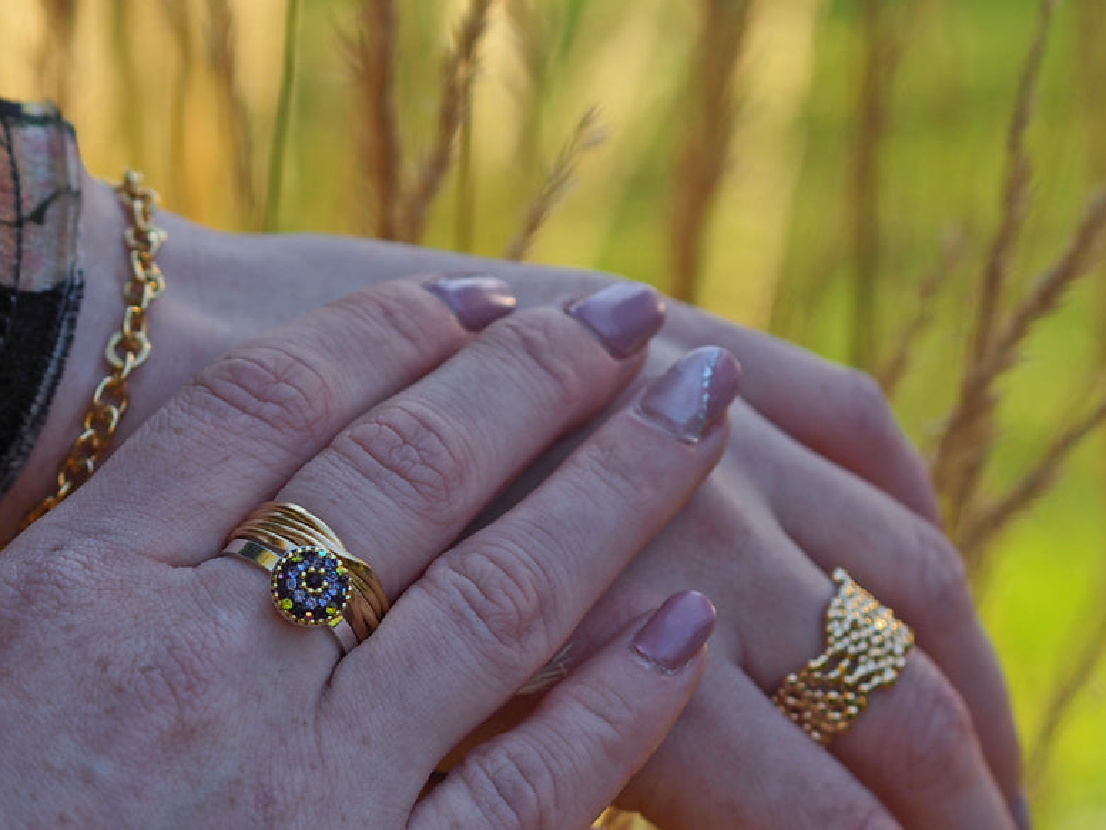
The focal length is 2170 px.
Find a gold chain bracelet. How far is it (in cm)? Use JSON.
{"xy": [117, 347], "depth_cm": 29.9}
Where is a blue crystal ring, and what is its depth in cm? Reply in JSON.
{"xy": [311, 572], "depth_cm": 26.4}
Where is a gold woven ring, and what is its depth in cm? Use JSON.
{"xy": [845, 662], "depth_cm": 29.9}
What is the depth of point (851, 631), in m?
0.30
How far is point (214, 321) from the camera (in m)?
0.31
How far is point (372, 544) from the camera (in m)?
0.28
